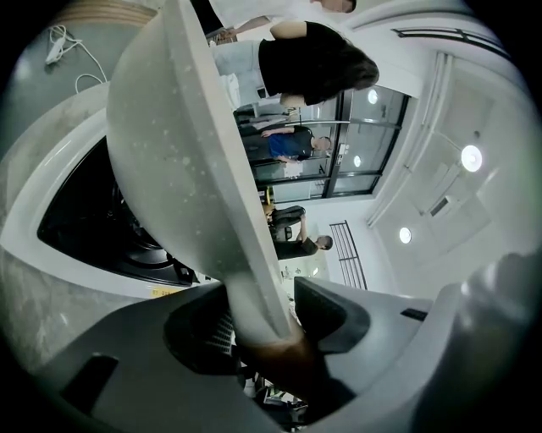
Prompt: Which of the spot at pixel (323,122) or the spot at pixel (328,216) is the shorter distance from the camera?
Response: The spot at pixel (323,122) and the spot at pixel (328,216) differ in depth, and the closer of them is the spot at pixel (323,122).

Prompt: How far are the spot at pixel (328,216) and the spot at pixel (330,205) from each other? Round it.
Response: Going straight from the spot at pixel (328,216) to the spot at pixel (330,205) covers 0.6 meters.

Prompt: Which of these is closer to the viewer: the spot at pixel (308,174) or the spot at pixel (280,115)?
Response: Of the spot at pixel (308,174) and the spot at pixel (280,115), the shallower in depth is the spot at pixel (280,115).

Prompt: Looking at this photo, what's the depth of the spot at pixel (330,205)? Round it.
Response: The spot at pixel (330,205) has a depth from the camera of 3.5 meters.

